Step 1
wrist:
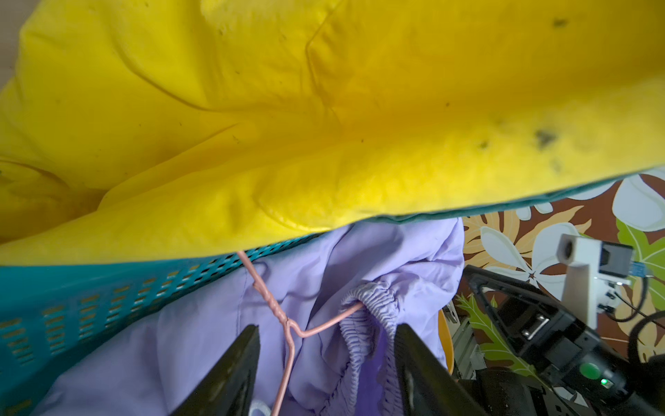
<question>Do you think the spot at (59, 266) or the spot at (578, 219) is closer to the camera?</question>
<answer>spot at (59, 266)</answer>
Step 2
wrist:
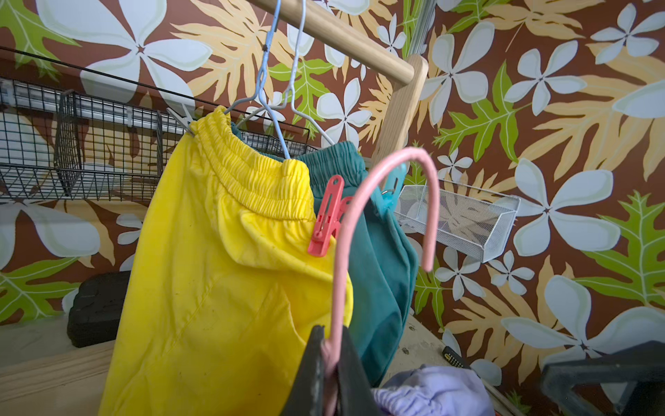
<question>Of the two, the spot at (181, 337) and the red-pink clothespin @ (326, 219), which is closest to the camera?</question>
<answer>red-pink clothespin @ (326, 219)</answer>
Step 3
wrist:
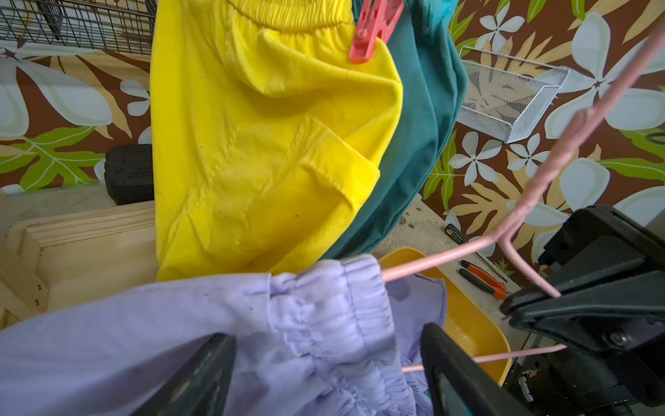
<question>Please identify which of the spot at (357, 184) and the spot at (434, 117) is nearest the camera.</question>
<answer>spot at (357, 184)</answer>
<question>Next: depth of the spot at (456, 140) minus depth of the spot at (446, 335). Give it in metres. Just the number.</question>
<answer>0.631</answer>
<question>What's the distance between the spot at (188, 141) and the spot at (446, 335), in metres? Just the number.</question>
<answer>0.326</answer>
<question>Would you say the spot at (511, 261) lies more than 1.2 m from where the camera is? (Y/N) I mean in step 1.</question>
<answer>N</answer>
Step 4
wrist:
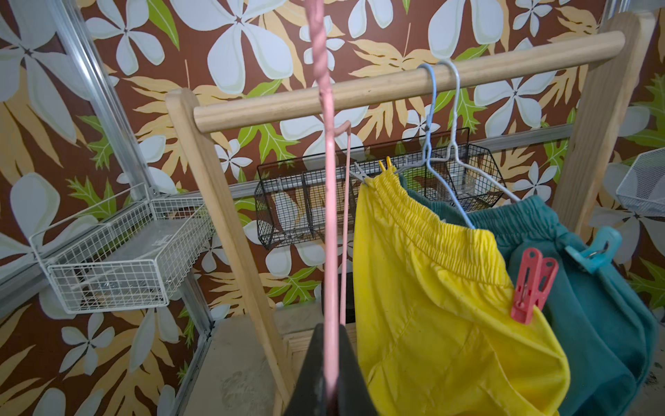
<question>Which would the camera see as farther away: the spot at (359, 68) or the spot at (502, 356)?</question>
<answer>spot at (359, 68)</answer>
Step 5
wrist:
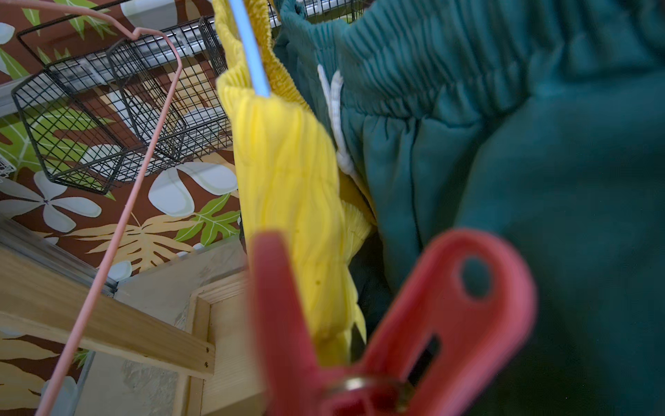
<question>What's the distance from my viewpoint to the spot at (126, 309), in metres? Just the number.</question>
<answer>0.282</answer>
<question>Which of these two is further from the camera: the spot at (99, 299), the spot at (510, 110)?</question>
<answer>spot at (99, 299)</answer>
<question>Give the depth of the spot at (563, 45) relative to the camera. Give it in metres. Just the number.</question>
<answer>0.050</answer>
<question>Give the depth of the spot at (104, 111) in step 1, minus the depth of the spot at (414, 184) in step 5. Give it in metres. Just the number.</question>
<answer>0.050</answer>
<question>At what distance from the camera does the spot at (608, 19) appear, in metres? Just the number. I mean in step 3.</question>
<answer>0.445</answer>
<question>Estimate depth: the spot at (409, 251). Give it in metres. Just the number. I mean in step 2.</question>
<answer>0.187</answer>
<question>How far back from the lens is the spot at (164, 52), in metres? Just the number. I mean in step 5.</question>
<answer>0.338</answer>
